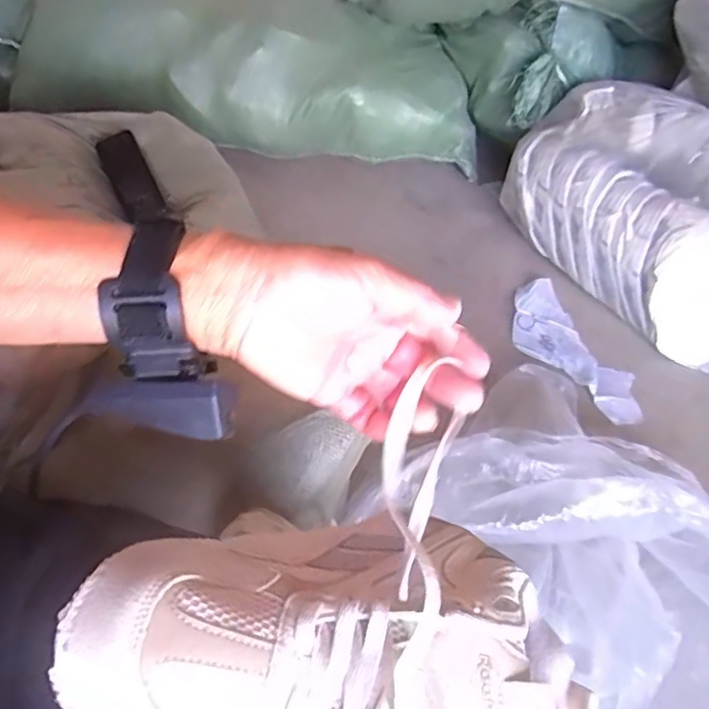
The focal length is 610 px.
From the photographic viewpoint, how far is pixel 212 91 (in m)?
1.177

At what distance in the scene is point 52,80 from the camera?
1196 mm

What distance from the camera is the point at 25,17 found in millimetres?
1232

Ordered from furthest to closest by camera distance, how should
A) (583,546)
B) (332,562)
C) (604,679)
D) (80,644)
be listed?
(583,546)
(604,679)
(332,562)
(80,644)

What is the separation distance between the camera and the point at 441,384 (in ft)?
1.003

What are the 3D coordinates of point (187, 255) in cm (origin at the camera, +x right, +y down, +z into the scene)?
(-7.5, -4.4, 27.1)

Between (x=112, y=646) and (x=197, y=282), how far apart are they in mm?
152

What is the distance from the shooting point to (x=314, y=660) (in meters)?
0.254

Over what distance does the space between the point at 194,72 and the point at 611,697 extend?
1176 millimetres

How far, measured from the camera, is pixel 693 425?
896 mm

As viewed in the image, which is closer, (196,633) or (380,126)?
(196,633)

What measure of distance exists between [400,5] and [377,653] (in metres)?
1.227

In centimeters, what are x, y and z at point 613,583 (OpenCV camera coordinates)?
(26.4, 23.4, 61.7)

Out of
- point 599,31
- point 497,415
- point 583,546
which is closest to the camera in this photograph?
point 583,546

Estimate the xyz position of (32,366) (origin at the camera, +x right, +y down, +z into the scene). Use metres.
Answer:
(-0.358, 0.013, 0.672)

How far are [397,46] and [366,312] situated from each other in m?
1.134

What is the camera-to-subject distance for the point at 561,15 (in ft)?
3.654

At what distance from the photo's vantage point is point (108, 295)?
26.5 cm

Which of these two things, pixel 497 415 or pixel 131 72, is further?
pixel 131 72

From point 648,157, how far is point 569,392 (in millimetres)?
388

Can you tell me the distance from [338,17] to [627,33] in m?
0.559

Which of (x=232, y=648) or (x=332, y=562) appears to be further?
(x=332, y=562)

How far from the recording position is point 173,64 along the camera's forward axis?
115.7cm
